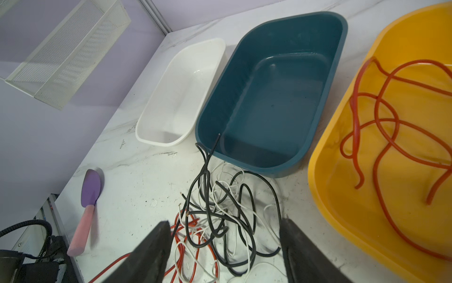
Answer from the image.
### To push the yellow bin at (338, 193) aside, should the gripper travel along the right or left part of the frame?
right

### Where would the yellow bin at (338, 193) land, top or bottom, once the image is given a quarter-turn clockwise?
bottom

